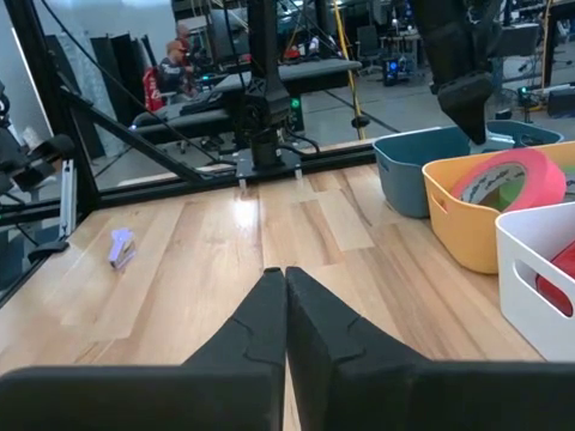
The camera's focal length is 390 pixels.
By my estimate, point (516, 207) is 36 centimeters from the camera.
From where the picture was taken, point (490, 42) is about 47 centimeters away.
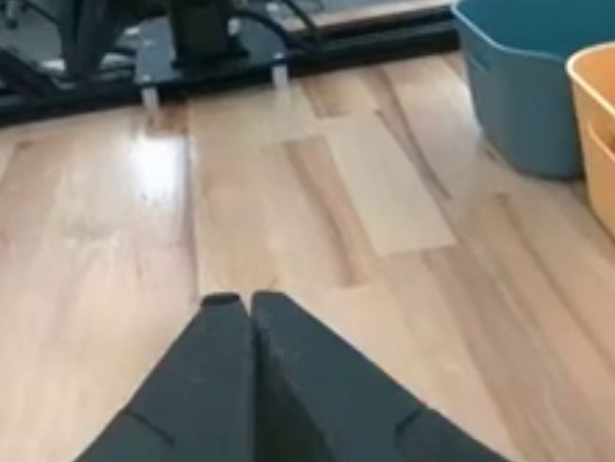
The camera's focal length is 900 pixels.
By my estimate, point (123, 301) is 46 centimeters from the camera.
From where the picture was taken, point (393, 449) is about 7 centimeters away.
